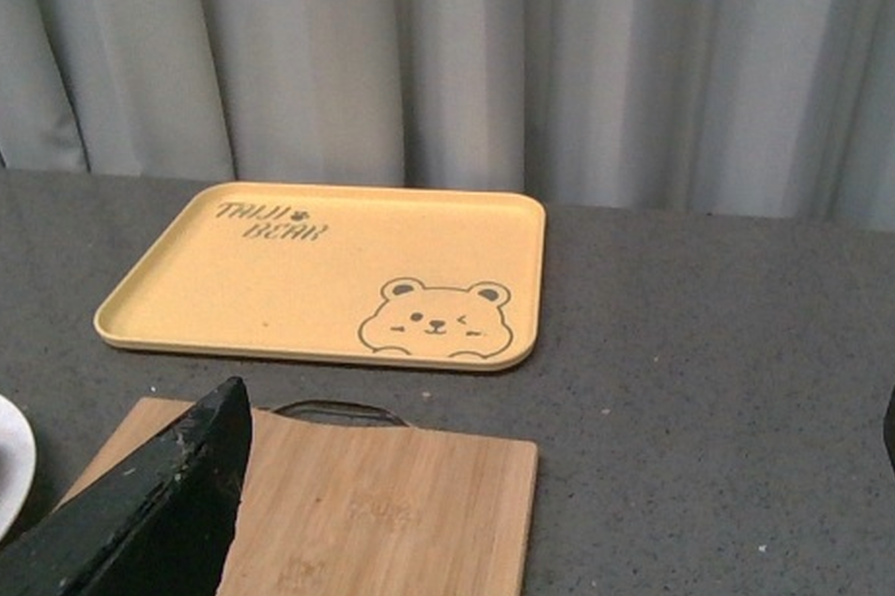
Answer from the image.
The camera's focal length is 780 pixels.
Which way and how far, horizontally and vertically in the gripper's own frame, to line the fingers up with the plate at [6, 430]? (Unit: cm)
27.9 cm to the left, then 24.5 cm down
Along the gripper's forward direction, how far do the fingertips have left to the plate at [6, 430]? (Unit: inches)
approximately 9.4 in
